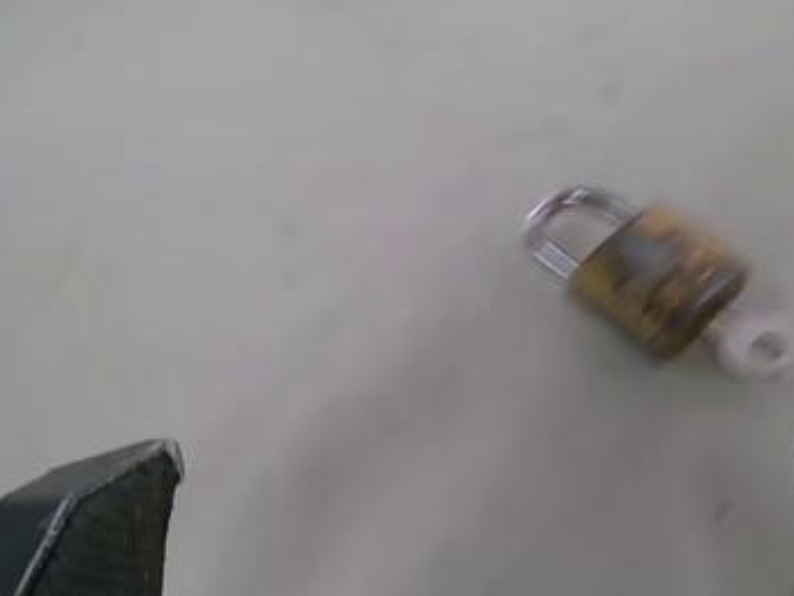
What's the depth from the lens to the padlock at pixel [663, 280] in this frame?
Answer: Around 133 millimeters.
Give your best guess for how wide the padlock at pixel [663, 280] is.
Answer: Just about 18 millimeters.
